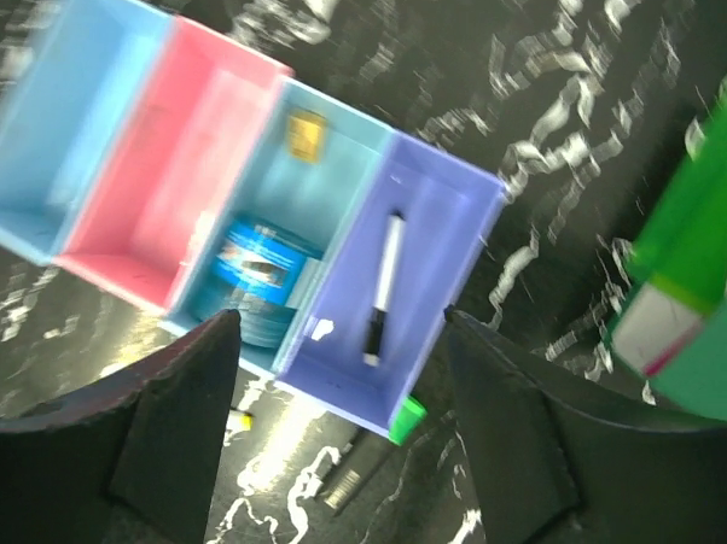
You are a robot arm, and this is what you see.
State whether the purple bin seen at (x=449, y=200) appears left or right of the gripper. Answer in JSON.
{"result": "right"}
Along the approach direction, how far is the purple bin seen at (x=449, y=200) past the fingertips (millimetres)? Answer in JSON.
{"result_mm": 175}
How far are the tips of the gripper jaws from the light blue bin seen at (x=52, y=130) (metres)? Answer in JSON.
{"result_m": 0.287}
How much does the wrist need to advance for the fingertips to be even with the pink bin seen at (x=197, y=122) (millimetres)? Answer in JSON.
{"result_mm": 223}
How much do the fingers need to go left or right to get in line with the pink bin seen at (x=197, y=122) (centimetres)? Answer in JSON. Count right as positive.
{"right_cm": -10.7}
